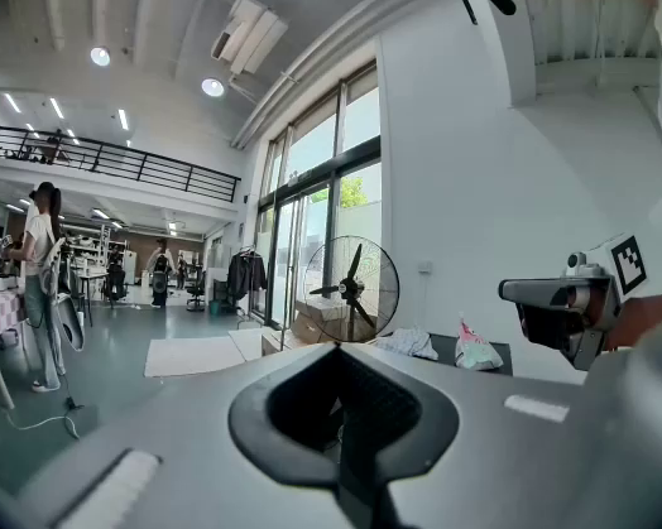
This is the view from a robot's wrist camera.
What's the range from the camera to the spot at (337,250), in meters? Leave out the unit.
2.19

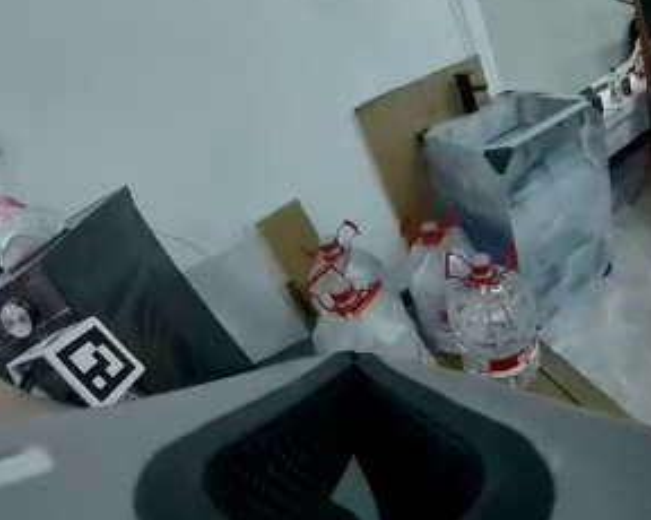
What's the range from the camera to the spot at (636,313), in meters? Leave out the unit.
1.03

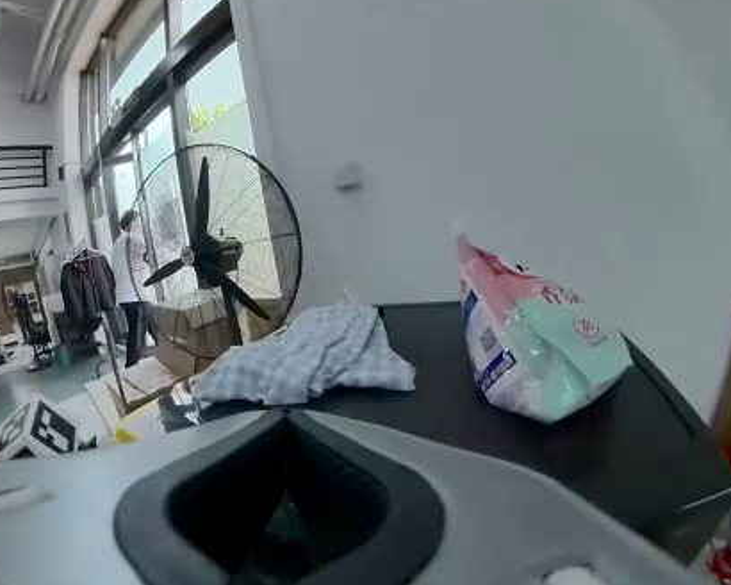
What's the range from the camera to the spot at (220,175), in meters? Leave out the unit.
0.77

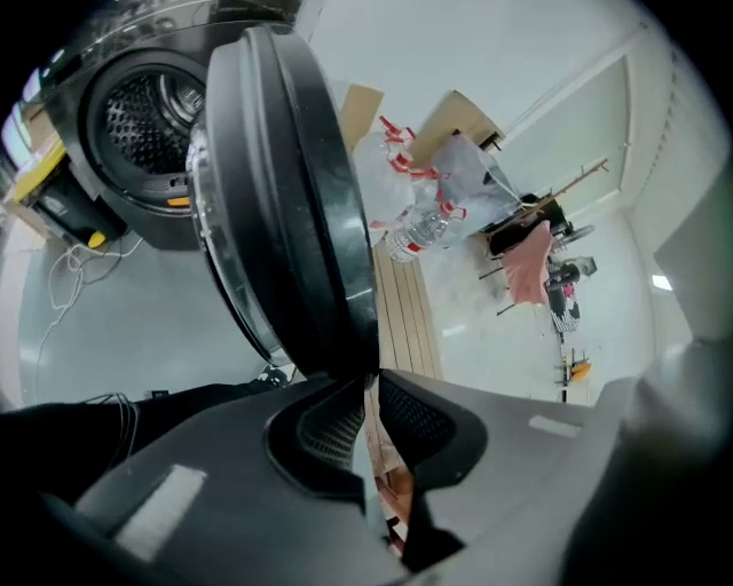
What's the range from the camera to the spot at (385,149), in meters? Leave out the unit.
0.54

